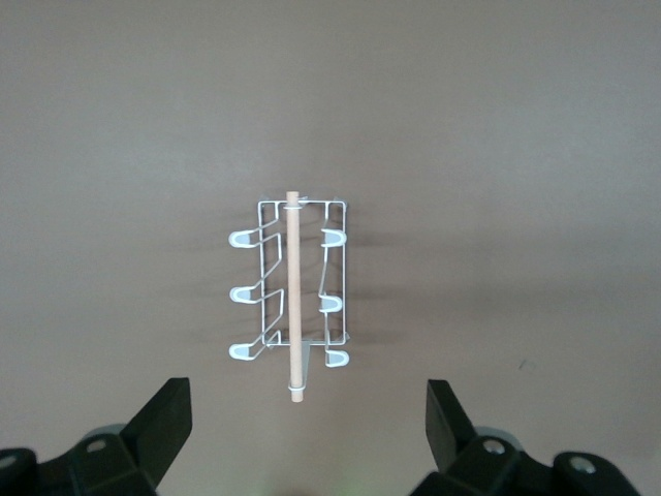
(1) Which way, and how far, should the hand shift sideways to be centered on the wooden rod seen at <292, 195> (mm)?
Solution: 36 millimeters to the left
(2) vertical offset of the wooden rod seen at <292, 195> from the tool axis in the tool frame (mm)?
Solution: 100 millimeters up
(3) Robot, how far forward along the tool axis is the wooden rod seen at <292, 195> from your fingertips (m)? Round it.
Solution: 0.29 meters
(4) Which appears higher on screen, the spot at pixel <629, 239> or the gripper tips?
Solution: the spot at pixel <629, 239>
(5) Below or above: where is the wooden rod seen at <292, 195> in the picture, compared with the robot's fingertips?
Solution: above
